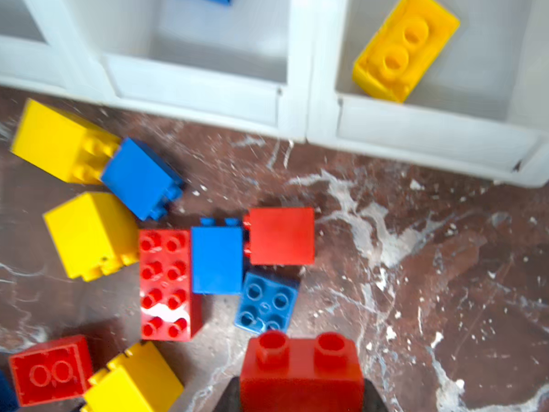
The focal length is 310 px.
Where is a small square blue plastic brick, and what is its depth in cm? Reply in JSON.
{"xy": [141, 179], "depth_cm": 19.0}
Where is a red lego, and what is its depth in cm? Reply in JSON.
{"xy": [53, 370], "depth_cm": 19.6}
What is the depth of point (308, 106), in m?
0.146
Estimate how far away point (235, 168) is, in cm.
20.0
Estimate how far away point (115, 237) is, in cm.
18.4
